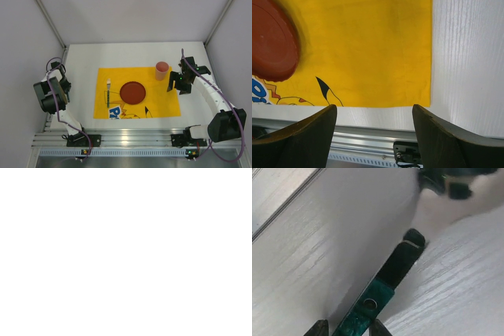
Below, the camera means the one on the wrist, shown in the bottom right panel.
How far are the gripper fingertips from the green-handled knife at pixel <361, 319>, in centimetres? 1.5 centimeters
